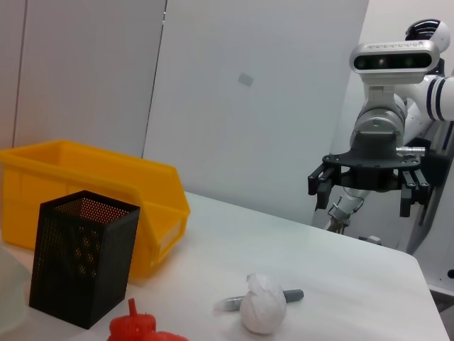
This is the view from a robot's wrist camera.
1. In a 1x2 grid whose cells are indexed by decreasing x, which cell contains the pen holder at column 86, row 236, column 1 or column 0?
column 1
2. If the robot grabbed at the view's centre and missed the yellow bin at column 45, row 172, on which side of the yellow bin at column 45, row 172 did that attempt land, right or left?
right
